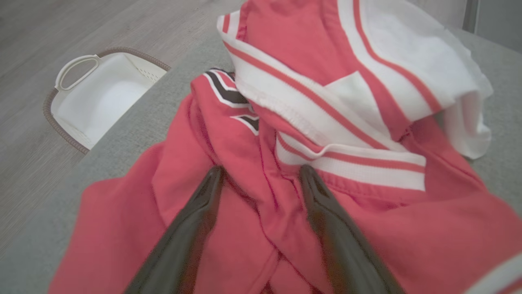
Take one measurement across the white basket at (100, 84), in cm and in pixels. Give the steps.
Real size ~ 22.0 cm
Endpoints: (60, 125), (130, 54)
Size in pixels = sqrt((130 - 60)**2 + (125 - 54)**2) = 100 px
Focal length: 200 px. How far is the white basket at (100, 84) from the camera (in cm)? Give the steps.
Depth = focal length * real size / size in pixels = 200 * 22.0 / 100 = 44.0 cm
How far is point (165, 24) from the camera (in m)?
0.76
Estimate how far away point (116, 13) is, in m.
0.78
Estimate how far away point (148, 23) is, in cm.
75.4
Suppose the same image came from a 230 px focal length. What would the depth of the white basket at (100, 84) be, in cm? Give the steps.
Depth = focal length * real size / size in pixels = 230 * 22.0 / 100 = 50.6 cm
